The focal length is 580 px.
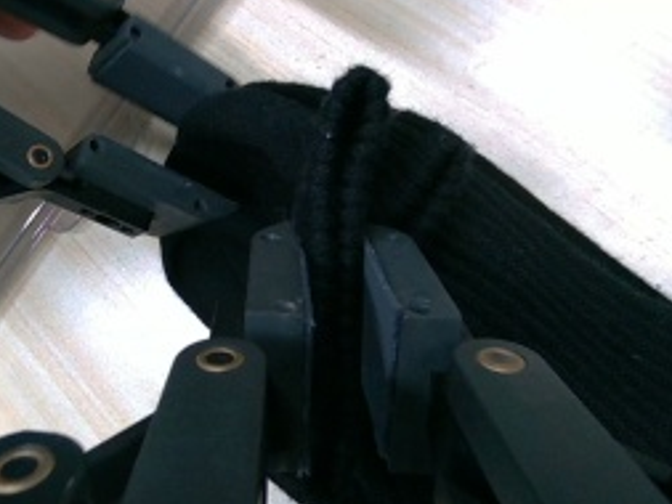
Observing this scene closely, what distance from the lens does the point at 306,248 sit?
96mm

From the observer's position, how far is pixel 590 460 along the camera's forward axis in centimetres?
5.7

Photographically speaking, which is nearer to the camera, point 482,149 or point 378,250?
point 378,250

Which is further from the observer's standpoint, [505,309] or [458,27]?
[458,27]

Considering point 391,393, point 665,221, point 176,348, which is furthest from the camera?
point 176,348

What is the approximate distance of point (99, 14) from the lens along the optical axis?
128mm

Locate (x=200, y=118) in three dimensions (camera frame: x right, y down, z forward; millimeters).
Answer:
(-33, -32, 136)

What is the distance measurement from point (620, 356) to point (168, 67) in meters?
0.11

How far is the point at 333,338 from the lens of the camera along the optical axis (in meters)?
0.10

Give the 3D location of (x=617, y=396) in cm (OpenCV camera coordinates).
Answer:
(5.0, 2.6, 11.0)

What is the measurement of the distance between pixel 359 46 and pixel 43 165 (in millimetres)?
93

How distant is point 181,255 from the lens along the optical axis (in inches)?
5.76

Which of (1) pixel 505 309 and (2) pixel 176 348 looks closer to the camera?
(1) pixel 505 309

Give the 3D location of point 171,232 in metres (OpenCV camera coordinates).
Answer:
(-0.039, -0.005, 0.133)

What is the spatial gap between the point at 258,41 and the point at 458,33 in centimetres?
5.7

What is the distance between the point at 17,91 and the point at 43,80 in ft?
0.04

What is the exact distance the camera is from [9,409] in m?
0.17

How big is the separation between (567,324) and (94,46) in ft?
0.53

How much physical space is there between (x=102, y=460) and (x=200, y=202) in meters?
0.07

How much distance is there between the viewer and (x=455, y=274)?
12.5cm

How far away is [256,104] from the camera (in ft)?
0.40

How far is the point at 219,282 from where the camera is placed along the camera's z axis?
0.467ft

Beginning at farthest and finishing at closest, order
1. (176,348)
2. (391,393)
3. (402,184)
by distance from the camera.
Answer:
(176,348), (402,184), (391,393)
